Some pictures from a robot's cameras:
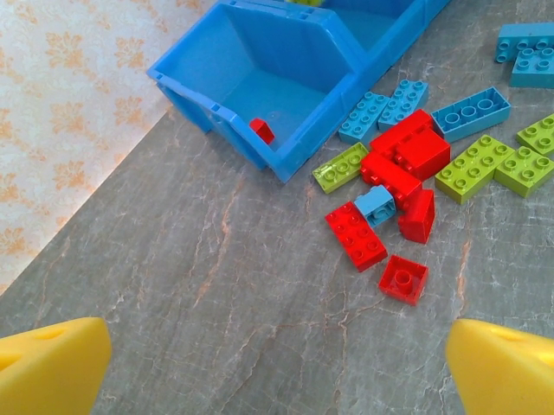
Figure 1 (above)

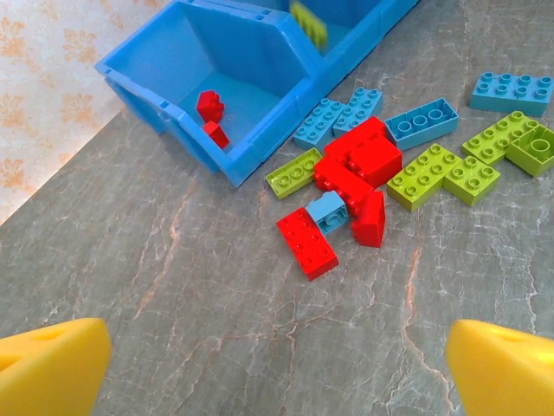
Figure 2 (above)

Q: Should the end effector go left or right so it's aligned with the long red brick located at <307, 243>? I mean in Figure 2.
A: Going by the photo, right.
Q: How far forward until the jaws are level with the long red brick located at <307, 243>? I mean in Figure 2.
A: About 19.9 centimetres, forward only.
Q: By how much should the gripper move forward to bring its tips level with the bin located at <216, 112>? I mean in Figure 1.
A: About 28.7 centimetres.
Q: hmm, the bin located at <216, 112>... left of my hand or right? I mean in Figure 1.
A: I'm going with left.
